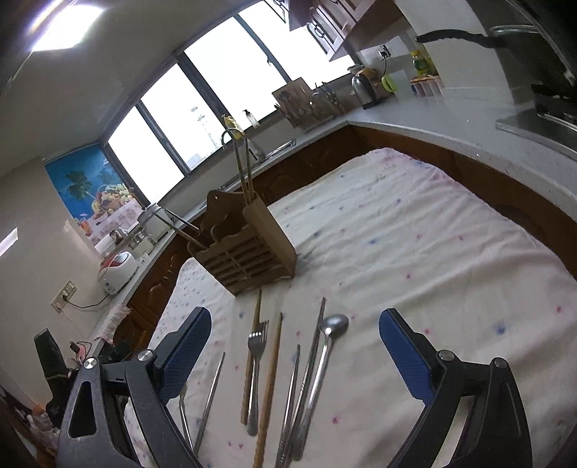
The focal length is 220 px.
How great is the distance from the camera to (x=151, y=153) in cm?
185.4

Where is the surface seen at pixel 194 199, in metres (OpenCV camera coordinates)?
(-0.968, -0.463, 2.009)

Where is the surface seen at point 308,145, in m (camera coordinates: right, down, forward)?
(0.096, -0.599, 1.220)

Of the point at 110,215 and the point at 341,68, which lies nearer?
the point at 341,68

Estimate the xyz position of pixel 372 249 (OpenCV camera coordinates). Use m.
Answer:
(0.116, 0.004, 0.308)

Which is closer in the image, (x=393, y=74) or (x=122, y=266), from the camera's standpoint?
(x=393, y=74)

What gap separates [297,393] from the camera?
20.2cm

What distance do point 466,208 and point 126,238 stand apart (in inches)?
84.11

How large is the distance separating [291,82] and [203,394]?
72.33 inches

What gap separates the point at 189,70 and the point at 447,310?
2408 millimetres

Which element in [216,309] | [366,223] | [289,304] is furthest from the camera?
[216,309]

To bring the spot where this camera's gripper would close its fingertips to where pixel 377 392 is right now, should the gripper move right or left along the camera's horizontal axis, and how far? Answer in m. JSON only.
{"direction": "right", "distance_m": 0.075}

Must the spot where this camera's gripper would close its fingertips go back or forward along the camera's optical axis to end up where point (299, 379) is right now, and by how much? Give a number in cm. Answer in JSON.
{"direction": "forward", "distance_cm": 8.6}

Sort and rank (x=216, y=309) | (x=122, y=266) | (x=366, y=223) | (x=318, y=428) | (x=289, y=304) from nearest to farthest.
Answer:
1. (x=318, y=428)
2. (x=289, y=304)
3. (x=366, y=223)
4. (x=216, y=309)
5. (x=122, y=266)

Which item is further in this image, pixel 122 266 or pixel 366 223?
pixel 122 266

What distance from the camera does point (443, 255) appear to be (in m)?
0.224

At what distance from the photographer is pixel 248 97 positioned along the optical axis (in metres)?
1.629

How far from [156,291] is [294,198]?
1.089 m

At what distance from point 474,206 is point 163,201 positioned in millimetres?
2463

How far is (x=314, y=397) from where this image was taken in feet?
0.618

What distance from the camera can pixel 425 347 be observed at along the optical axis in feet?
0.234

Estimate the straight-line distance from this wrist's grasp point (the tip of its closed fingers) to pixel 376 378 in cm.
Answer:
12.4

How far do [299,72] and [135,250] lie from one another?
6.600ft

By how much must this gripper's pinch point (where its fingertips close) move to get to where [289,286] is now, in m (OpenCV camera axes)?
(-0.007, 0.027, 0.228)

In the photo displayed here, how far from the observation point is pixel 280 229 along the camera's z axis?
1.275 feet

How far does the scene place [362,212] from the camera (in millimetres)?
394

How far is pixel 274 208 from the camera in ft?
2.064
